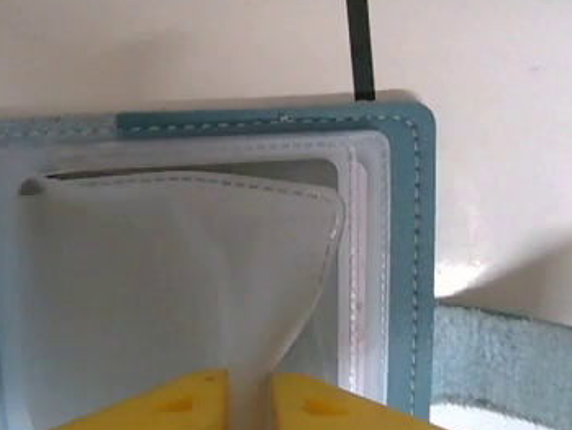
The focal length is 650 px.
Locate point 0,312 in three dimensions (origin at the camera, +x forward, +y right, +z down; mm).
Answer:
(113, -50, 17)

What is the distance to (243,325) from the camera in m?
0.120

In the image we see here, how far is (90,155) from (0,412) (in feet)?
0.166

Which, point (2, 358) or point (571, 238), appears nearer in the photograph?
point (2, 358)

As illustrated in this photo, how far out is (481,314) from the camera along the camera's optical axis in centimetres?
13.6

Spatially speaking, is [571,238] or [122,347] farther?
[571,238]

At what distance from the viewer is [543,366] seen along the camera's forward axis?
0.439 ft

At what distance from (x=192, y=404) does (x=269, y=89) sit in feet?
0.193

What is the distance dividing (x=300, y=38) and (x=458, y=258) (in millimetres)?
54

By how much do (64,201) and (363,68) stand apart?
0.058m

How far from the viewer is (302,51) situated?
11.6 centimetres

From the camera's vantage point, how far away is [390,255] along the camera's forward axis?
12.4cm

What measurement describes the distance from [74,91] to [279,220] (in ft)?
0.141

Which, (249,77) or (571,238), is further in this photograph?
(571,238)

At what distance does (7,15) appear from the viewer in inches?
4.11

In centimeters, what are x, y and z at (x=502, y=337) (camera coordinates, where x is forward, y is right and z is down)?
(13.6, 4.4, 2.4)

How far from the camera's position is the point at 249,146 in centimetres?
11.4

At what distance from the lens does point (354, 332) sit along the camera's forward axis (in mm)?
126

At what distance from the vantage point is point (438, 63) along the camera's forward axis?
12.1cm

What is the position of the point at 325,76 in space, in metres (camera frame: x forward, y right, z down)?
(0.118, 0.007, -0.025)
